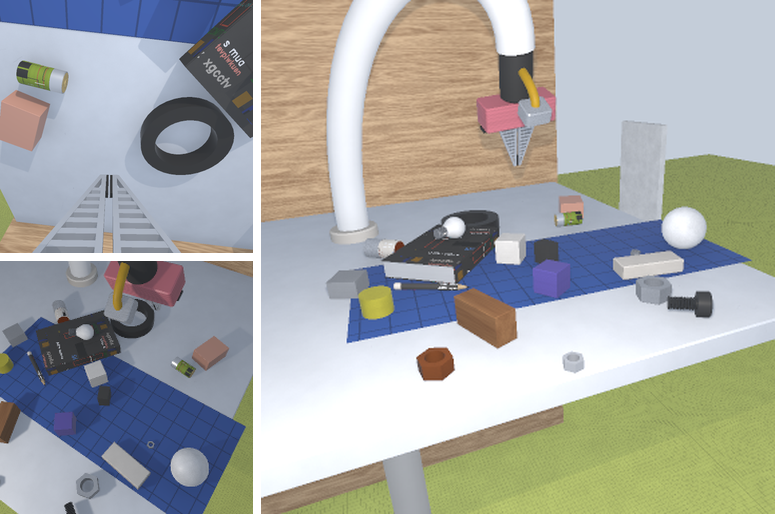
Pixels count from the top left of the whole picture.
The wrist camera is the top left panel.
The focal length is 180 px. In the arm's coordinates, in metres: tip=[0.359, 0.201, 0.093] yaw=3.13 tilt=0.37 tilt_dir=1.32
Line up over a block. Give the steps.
Block: pixel (22, 119)
Going straight down, the gripper lands at: (119, 100)
Error right in the picture ≈ -0.117 m
Error up in the picture ≈ -0.018 m
Picture right, in the arm's axes = (cos(yaw), sin(yaw)) = (cos(3.13), sin(3.13)) = (-1.000, 0.012)
Picture up, in the arm's axes = (-sin(yaw), cos(yaw)) = (-0.012, -1.000)
Move = error right · picture right + error up · picture up = -0.117 · (-1.000, 0.012) + (-0.018) · (-0.012, -1.000) = (0.117, 0.017) m
New position = tip + move = (0.359, 0.201) + (0.117, 0.017) = (0.476, 0.218) m
Length of the move = √(0.117² + 0.017²) = 0.118 m
Already lined up (within 0.02 m)? 0.118 ≥ 0.02, so no
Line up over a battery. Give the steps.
Battery: pixel (42, 77)
Going straight down, the gripper lands at: (119, 100)
Error right in the picture ≈ -0.084 m
Error up in the picture ≈ 0.034 m
Picture right, in the arm's axes = (cos(yaw), sin(yaw)) = (cos(3.13), sin(3.13)) = (-1.000, 0.012)
Picture up, in the arm's axes = (-sin(yaw), cos(yaw)) = (-0.012, -1.000)
Move = error right · picture right + error up · picture up = -0.084 · (-1.000, 0.012) + 0.034 · (-0.012, -1.000) = (0.084, -0.035) m
New position = tip + move = (0.359, 0.201) + (0.084, -0.035) = (0.443, 0.166) m
Length of the move = √(0.084² + (-0.035)²) = 0.091 m
Already lined up (within 0.02 m)? 0.091 ≥ 0.02, so no
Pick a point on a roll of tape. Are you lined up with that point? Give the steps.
Roll of tape: pixel (195, 157)
Going straight down, the gripper lands at: (119, 100)
Error right in the picture ≈ 0.111 m
Error up in the picture ≈ -0.075 m
Picture right, in the arm's axes = (cos(yaw), sin(yaw)) = (cos(3.13), sin(3.13)) = (-1.000, 0.012)
Picture up, in the arm's axes = (-sin(yaw), cos(yaw)) = (-0.012, -1.000)
Move = error right · picture right + error up · picture up = 0.111 · (-1.000, 0.012) + (-0.075) · (-0.012, -1.000) = (-0.110, 0.076) m
New position = tip + move = (0.359, 0.201) + (-0.110, 0.076) = (0.249, 0.277) m
Length of the move = √((-0.110)² + 0.076²) = 0.134 m
Lined up (within 0.02 m)? 0.134 ≥ 0.02, so no
